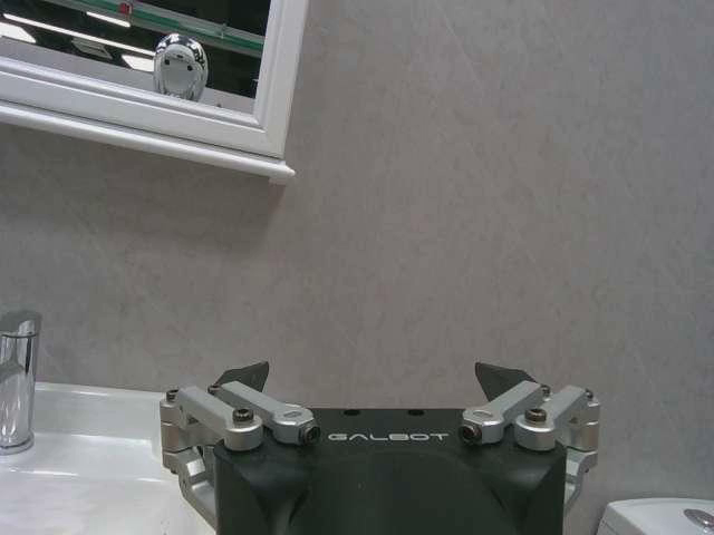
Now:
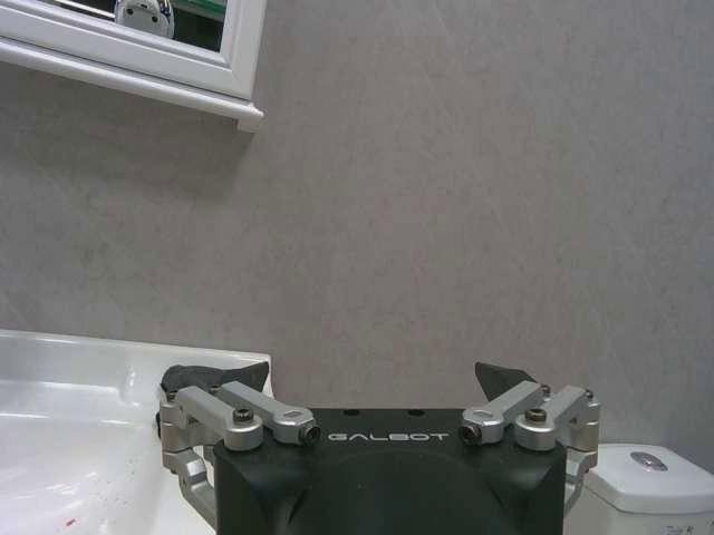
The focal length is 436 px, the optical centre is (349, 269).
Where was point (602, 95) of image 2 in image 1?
[640, 133]
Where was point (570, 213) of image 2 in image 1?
[608, 255]
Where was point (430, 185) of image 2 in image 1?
[461, 231]
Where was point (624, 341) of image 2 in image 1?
[670, 387]
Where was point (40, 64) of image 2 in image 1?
[85, 134]
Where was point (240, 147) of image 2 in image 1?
[271, 200]
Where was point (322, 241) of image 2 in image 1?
[353, 290]
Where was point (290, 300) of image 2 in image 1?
[321, 350]
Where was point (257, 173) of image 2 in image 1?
[288, 224]
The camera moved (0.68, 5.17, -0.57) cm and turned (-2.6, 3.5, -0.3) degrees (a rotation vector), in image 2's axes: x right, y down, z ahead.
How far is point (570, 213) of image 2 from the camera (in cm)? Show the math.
Same point in image 1: (608, 255)
Lens distortion: small
Without the rotation = (608, 255) rotated by (2.6, -3.5, 0.3) degrees = (574, 237)
Shift in y = 237 - 213 = 24 px
Pixels from centre = 237 - 269 = -32 px
Depth = (focal length · move down - pixels from centre · move ahead) / shift = (436 · 5.17 - (-32) · (-0.57)) / 24 = (2254.12 - 18.24) / 24 = 2235.88 / 24 = 93.2 cm
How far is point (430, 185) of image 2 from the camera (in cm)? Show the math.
Same point in image 1: (461, 231)
Lens distortion: small
Without the rotation = (461, 231) rotated by (2.6, -3.5, 0.3) degrees = (434, 212)
Shift in y = 212 - 185 = 27 px
Pixels from centre = 212 - 269 = -57 px
Depth = (focal length · move down - pixels from centre · move ahead) / shift = (436 · 5.17 - (-57) · (-0.57)) / 27 = (2254.12 - 32.49) / 27 = 2221.63 / 27 = 82.3 cm
